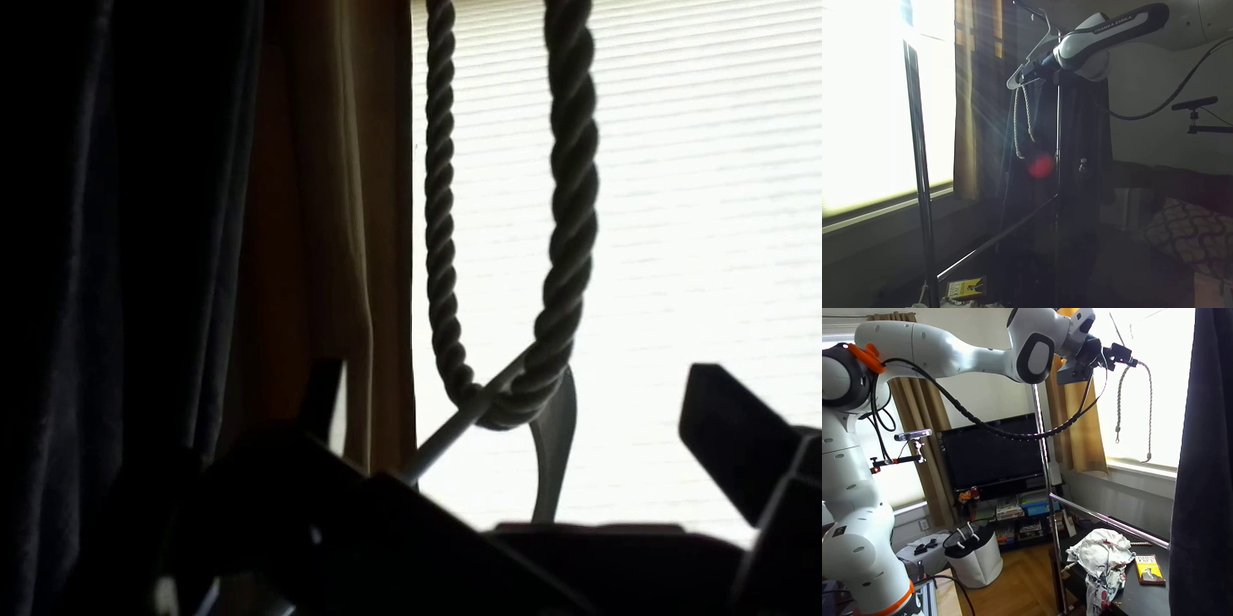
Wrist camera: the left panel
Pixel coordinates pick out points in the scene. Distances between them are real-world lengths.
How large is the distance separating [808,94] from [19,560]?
3.191ft

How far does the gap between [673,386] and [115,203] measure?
0.718m

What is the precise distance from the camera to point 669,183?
843 mm

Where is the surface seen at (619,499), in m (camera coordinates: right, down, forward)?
(0.267, 0.246, 0.811)

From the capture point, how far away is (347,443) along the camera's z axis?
70.5 centimetres

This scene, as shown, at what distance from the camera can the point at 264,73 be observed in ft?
2.304

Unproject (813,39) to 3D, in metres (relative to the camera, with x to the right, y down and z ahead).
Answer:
(0.529, -0.353, 0.840)

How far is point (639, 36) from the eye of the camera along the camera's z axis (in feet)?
2.844

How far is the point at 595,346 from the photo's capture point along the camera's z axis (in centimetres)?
83.3

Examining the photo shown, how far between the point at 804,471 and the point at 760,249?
0.817m

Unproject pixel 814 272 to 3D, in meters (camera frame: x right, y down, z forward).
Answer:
(0.514, -0.045, 0.813)

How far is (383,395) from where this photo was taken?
0.757m

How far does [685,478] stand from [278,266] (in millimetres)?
575

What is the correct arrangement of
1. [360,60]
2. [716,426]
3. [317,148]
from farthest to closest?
1. [360,60]
2. [317,148]
3. [716,426]

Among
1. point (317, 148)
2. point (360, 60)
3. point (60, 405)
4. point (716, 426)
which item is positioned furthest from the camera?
point (360, 60)

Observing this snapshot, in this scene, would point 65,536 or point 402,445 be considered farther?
point 402,445

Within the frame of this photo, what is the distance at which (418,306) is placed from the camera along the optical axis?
2.828ft

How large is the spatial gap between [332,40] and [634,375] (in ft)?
1.813

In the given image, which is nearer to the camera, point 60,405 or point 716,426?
point 716,426

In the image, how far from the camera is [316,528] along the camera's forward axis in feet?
0.317

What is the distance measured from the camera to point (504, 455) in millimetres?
820

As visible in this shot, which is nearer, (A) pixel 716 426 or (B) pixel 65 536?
(A) pixel 716 426

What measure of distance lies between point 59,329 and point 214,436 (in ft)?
0.509
